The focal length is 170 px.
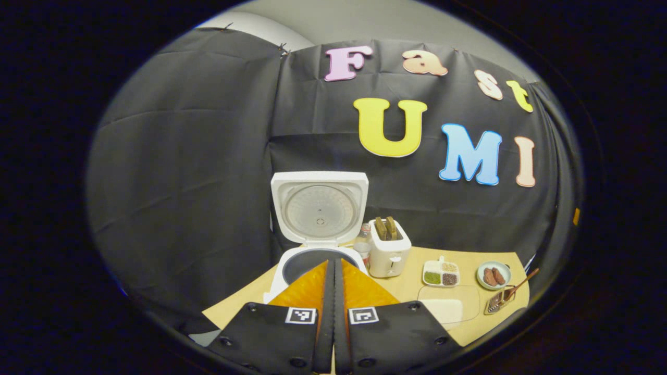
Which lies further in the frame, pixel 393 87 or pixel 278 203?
pixel 393 87

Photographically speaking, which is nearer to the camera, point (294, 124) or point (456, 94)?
point (456, 94)

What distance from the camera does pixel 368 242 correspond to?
60.1cm

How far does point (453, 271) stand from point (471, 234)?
34.5 centimetres

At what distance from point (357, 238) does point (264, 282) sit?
1.375 feet

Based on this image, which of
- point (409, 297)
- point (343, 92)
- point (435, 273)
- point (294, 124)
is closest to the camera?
point (409, 297)

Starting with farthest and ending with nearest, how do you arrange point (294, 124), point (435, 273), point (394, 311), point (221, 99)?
point (294, 124), point (221, 99), point (435, 273), point (394, 311)

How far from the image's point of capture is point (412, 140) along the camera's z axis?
0.733m

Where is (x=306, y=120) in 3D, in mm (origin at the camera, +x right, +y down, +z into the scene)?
(-176, -492, 919)

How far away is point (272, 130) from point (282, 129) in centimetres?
8.3

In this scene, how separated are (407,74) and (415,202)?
0.834m

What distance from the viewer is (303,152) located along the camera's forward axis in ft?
3.139

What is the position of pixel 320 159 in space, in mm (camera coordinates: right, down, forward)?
(-81, -207, 930)

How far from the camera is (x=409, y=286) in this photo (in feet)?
1.641

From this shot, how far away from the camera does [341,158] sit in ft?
2.923

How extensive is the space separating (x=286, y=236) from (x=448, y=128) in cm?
92.3

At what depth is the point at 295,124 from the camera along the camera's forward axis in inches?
37.20

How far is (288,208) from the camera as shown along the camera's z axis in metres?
0.480

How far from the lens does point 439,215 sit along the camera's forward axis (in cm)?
76.1

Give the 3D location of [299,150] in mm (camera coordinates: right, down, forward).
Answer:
(-212, -276, 961)

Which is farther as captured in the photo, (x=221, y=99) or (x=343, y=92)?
(x=343, y=92)

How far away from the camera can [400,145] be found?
76.2 cm

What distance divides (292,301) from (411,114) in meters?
0.909
